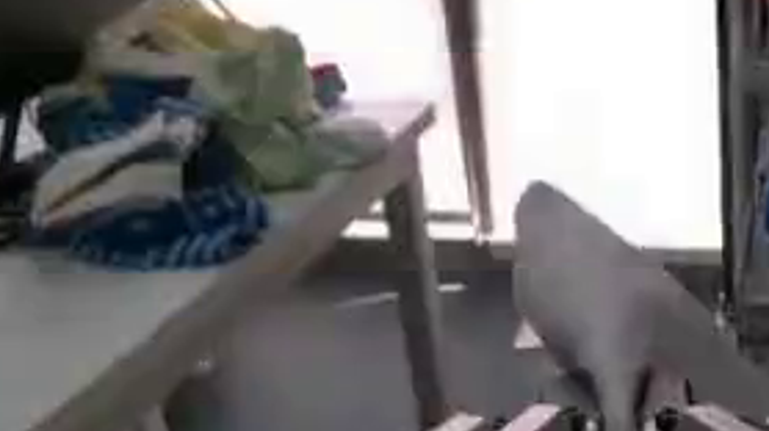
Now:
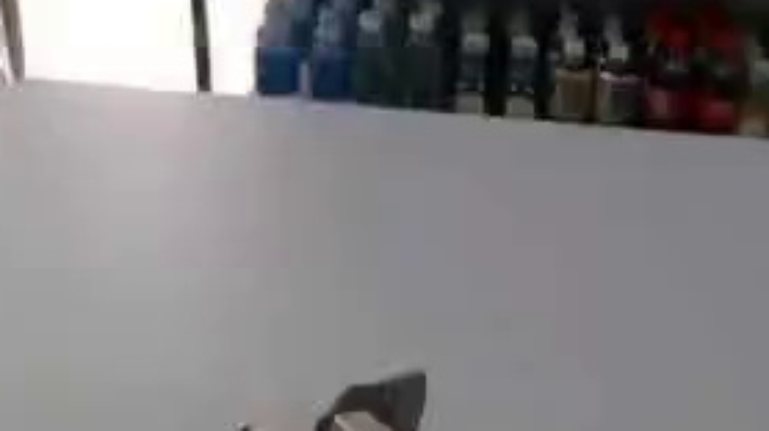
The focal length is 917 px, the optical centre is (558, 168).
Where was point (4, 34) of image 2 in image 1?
[475, 185]
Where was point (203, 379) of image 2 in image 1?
out of view
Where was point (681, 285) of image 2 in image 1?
out of view
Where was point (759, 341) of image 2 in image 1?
out of view
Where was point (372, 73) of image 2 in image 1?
out of view
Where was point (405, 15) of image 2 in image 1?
out of view
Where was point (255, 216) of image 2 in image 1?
out of view
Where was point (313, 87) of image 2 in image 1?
out of view
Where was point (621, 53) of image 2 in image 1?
out of view
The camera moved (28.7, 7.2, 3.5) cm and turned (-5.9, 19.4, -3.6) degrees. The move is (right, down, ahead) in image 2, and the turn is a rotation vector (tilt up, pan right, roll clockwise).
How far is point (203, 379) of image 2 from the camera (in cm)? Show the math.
In image 1: out of view, so can't triangulate
Estimated depth ≈ 34.4 cm
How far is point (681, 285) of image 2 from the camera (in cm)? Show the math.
In image 1: out of view, so can't triangulate
Estimated depth ≈ 43.7 cm
